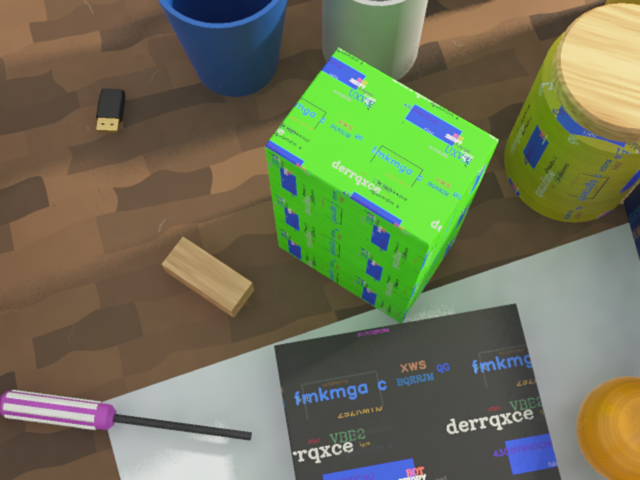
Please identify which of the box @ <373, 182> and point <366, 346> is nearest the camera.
The box @ <373, 182>
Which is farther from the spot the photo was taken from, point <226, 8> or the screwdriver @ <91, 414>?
Point <226, 8>
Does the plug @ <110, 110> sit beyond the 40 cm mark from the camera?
Yes
